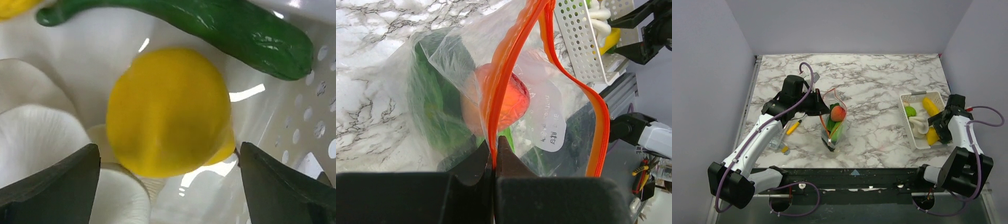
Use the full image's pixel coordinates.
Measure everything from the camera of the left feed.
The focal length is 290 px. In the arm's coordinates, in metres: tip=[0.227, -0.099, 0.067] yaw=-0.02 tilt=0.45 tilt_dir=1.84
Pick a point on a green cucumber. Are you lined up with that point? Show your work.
Green cucumber: pixel (193, 9)
Spot straight below the gripper: (169, 149)
Offset right in the image: about 0.011 m
Offset up in the image: about 0.067 m
Image right, in the arm's axes = (cos(yaw), sin(yaw)) = (cos(-0.02), sin(-0.02)) = (1.000, -0.020)
Image up, in the arm's axes = (-sin(yaw), cos(yaw)) = (0.020, 1.000)
Move = offset right * image right + offset up * image up = 0.011 * (1.000, -0.020) + 0.067 * (0.020, 1.000) = (0.012, 0.067) m
Goal = tip + move = (0.227, -0.099) + (0.012, 0.067) = (0.239, -0.032) m
Distance to move = sqrt(0.012^2 + 0.067^2) = 0.068 m
Lined up (within 0.02 m)? 0.068 >= 0.02, so no
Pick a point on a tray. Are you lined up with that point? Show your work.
Tray: pixel (331, 118)
Spot straight below the gripper: (169, 149)
Offset right in the image: about 0.076 m
Offset up in the image: about 0.023 m
Image right, in the arm's axes = (cos(yaw), sin(yaw)) = (cos(-0.02), sin(-0.02)) = (1.000, -0.020)
Image up, in the arm's axes = (-sin(yaw), cos(yaw)) = (0.020, 1.000)
Move = offset right * image right + offset up * image up = 0.076 * (1.000, -0.020) + 0.023 * (0.020, 1.000) = (0.076, 0.021) m
Goal = tip + move = (0.227, -0.099) + (0.076, 0.021) = (0.303, -0.078) m
Distance to move = sqrt(0.076^2 + 0.021^2) = 0.079 m
Lined up (within 0.02 m)? 0.079 >= 0.02, so no
